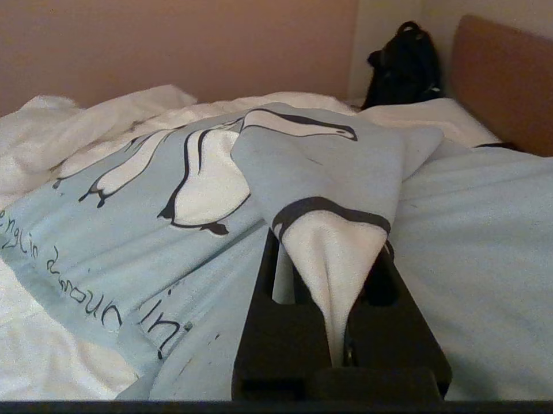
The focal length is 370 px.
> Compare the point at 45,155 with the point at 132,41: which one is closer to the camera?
the point at 45,155
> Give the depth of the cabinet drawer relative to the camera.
not in the image
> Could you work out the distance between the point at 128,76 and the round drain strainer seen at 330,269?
round drain strainer not visible
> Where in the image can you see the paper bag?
no paper bag visible
